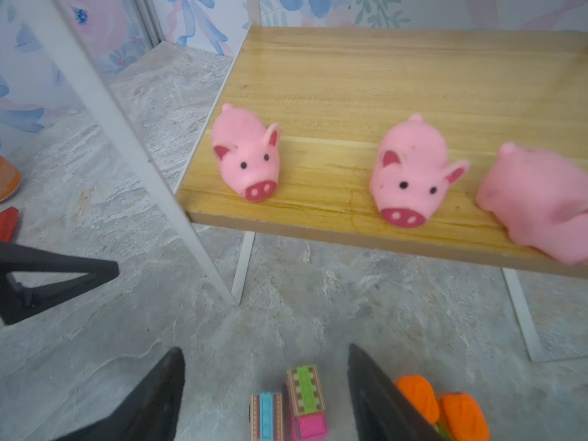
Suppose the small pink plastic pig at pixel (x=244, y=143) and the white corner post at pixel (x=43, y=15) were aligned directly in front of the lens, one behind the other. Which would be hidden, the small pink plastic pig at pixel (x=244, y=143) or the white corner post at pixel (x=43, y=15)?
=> The small pink plastic pig.
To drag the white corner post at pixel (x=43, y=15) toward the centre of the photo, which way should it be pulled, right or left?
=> Right.
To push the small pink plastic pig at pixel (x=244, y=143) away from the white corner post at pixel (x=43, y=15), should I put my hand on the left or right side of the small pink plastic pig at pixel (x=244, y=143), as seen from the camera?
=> Left.
